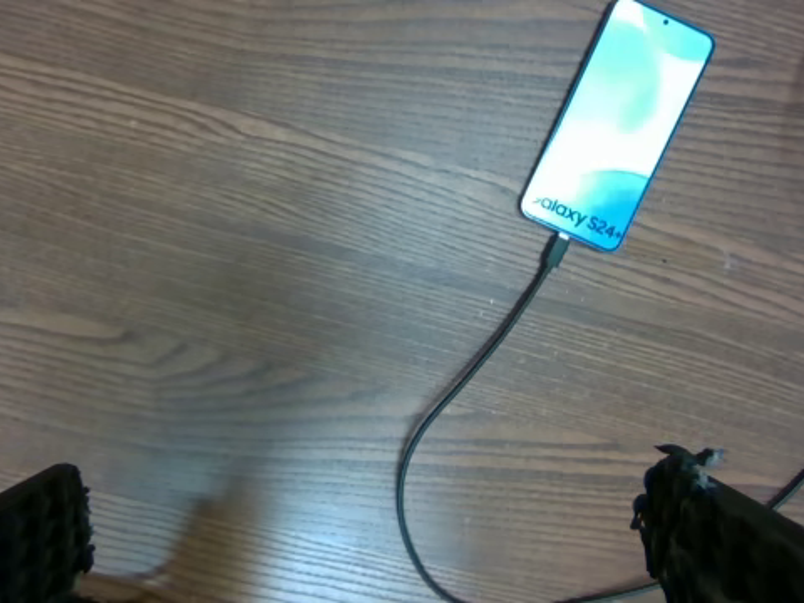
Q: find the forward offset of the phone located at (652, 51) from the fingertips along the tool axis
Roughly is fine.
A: 32 cm
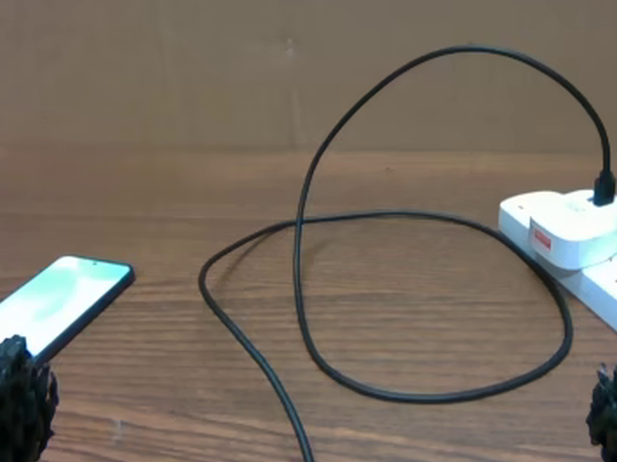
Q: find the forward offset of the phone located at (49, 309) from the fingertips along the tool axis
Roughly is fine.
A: 25 cm
